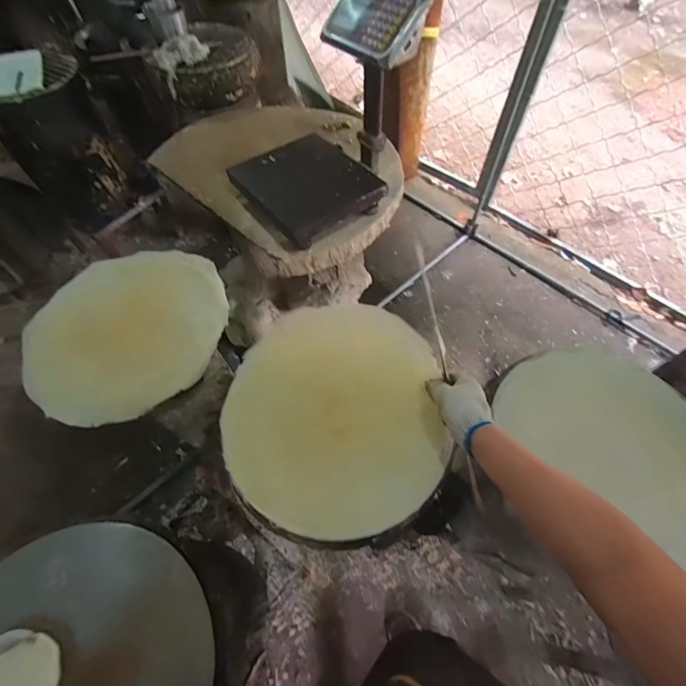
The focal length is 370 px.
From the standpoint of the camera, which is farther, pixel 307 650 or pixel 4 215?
pixel 4 215

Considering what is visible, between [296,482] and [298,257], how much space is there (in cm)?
56.9

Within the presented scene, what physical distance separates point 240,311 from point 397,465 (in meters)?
0.94

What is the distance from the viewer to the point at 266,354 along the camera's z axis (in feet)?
2.40

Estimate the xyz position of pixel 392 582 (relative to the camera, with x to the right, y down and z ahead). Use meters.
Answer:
(0.162, 0.769, 1.223)

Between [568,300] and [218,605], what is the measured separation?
6.218 ft

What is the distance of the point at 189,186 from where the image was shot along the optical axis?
115.9cm

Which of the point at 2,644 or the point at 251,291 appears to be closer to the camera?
the point at 2,644

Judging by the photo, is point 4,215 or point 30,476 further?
point 4,215

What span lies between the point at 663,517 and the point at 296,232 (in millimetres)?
874

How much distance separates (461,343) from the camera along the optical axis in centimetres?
168.7

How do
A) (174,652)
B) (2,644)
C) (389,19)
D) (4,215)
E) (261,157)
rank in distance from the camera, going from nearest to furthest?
1. (2,644)
2. (174,652)
3. (389,19)
4. (261,157)
5. (4,215)

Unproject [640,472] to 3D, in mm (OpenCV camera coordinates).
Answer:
(462, 201, 569)

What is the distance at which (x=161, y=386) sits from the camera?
2.306 ft

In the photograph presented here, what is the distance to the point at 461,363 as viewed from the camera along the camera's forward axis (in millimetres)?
1636

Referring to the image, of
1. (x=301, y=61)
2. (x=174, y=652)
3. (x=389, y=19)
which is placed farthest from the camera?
(x=301, y=61)

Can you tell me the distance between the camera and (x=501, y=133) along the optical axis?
1896 mm

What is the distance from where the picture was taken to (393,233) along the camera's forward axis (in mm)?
2043

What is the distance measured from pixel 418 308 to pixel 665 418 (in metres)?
1.29

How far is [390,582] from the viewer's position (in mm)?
1224

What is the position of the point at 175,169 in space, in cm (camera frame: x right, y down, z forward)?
(-52.8, -55.1, 118.7)

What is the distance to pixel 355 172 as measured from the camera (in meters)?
1.01

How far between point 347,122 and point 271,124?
0.27 meters
